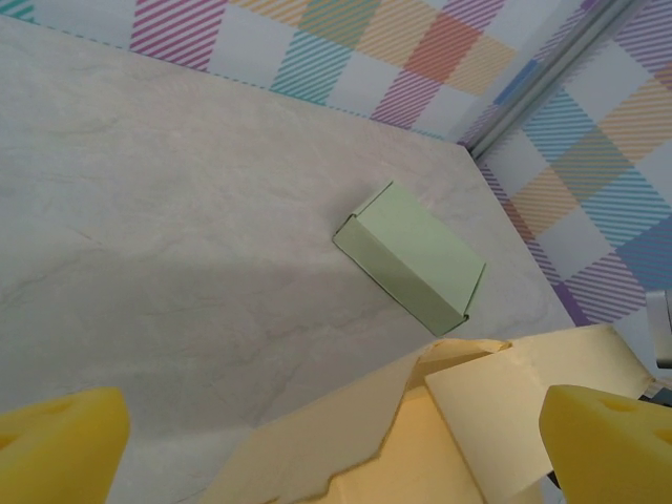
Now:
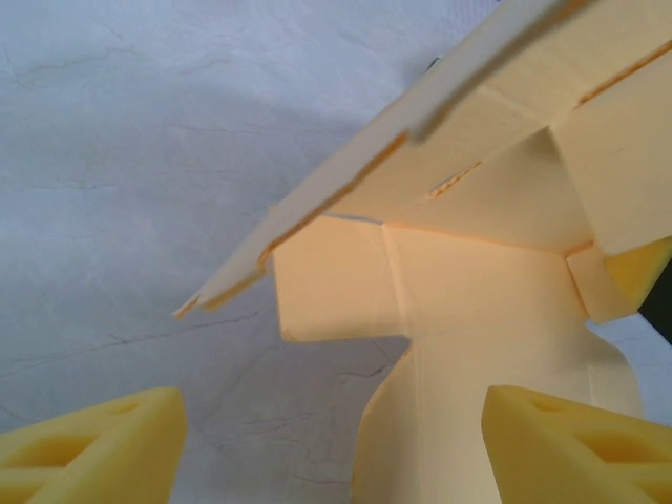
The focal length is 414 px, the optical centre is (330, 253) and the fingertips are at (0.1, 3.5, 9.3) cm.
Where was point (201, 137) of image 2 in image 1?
[165, 320]
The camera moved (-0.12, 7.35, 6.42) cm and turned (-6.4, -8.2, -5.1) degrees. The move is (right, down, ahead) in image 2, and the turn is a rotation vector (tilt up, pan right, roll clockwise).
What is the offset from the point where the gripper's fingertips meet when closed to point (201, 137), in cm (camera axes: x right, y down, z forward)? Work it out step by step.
Same point in image 1: (165, 320)
Lens distortion: small
Corrected for the turn = (165, 320) rotated by (6.4, 8.2, 5.1) degrees = (229, 260)
Parallax in y = 260 − 137 = 123 px
Pixels from centre = 260 − 253 = 7 px
Depth = (focal length × move down − pixels from centre × move ahead) / parallax = (414 × 7.35 − 7 × 6.42) / 123 = (3042.9 − 44.94) / 123 = 2997.96 / 123 = 24.4 cm
Right of the camera = (x − centre x) × depth / focal length = (201 − 330) × 24.4 / 414 = -7.6 cm
Down from the camera = (y − centre y) × depth / focal length = (137 − 253) × 24.4 / 414 = -6.8 cm
From the fingertips = (right, down, depth) − fingertips = (-7.6, -6.8, 24.4) − (0.1, 3.5, 9.3) = (-7.7, -10.3, 15.1) cm
If I closed now, would that point be between the fingertips? no
